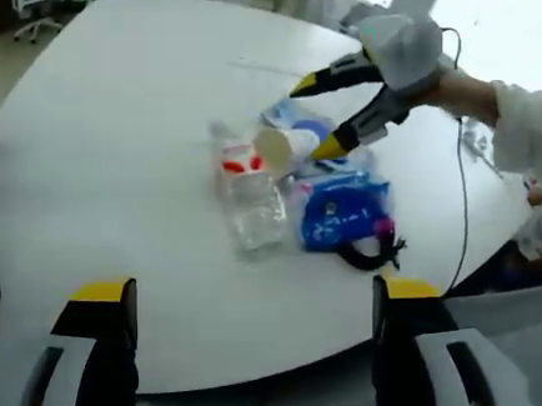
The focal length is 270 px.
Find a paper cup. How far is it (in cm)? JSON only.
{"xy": [285, 150], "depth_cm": 31.2}
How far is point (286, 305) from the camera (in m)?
0.247
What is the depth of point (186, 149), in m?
0.353
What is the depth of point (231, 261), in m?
0.266
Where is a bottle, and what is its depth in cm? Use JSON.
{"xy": [251, 198], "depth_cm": 28.0}
